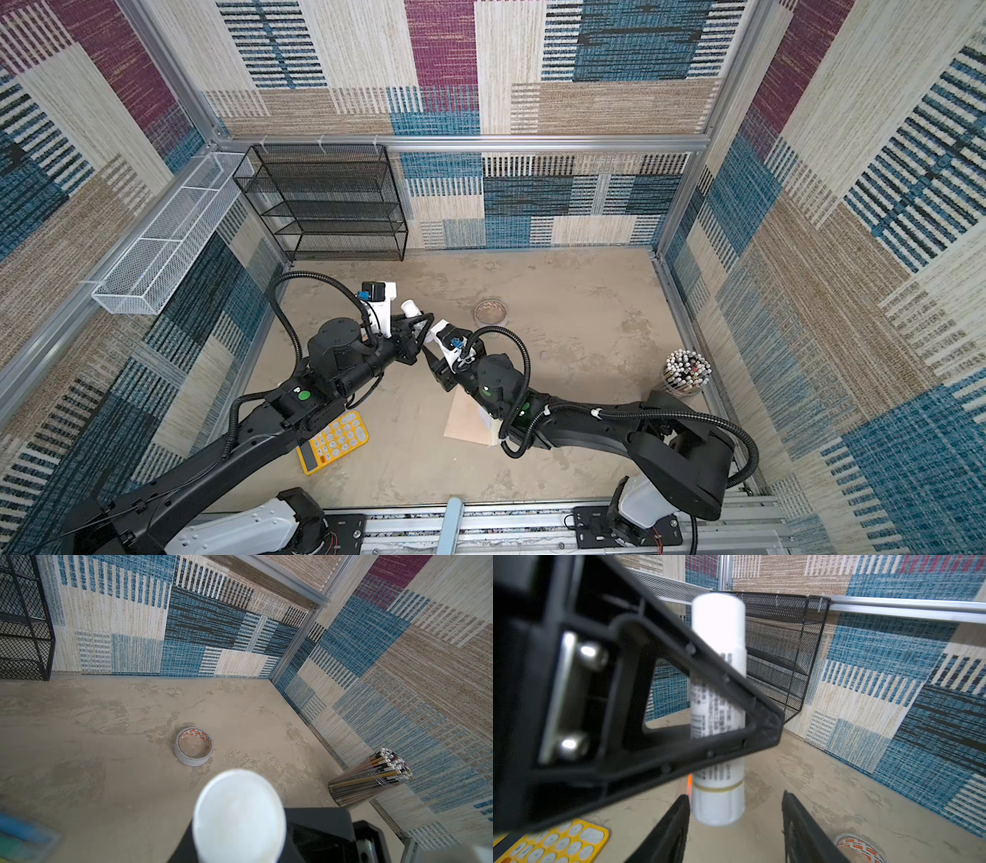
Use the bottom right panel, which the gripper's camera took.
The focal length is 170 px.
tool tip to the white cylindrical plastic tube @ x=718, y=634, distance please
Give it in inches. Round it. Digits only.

3

